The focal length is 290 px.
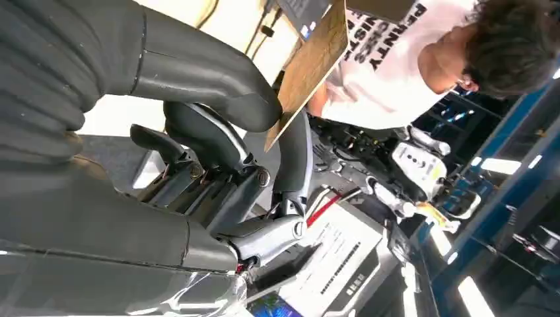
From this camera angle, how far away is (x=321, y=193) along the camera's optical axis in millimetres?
6629

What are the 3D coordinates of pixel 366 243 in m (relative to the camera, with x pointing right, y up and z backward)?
(2.082, -1.994, -6.874)

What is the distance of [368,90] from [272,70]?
0.48 m

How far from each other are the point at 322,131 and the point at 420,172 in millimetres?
753

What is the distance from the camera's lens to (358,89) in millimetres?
997

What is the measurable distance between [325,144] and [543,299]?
253.2 cm

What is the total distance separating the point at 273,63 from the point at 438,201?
1884 millimetres

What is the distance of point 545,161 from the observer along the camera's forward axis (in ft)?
11.79

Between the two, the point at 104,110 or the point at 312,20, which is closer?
the point at 104,110

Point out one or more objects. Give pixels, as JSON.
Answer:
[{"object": "card", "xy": [311, 67]}]

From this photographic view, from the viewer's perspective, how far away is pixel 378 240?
22.448 feet

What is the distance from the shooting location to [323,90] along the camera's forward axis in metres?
1.02

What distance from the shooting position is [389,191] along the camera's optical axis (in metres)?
2.01

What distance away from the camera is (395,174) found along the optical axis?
2.04 meters

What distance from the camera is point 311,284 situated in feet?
22.71

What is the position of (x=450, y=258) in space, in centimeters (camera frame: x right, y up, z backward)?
(239.2, -137.6, -398.0)

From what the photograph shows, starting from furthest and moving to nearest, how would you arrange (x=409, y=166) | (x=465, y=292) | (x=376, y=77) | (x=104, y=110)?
(x=465, y=292) → (x=409, y=166) → (x=376, y=77) → (x=104, y=110)

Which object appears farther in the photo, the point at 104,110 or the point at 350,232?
the point at 350,232
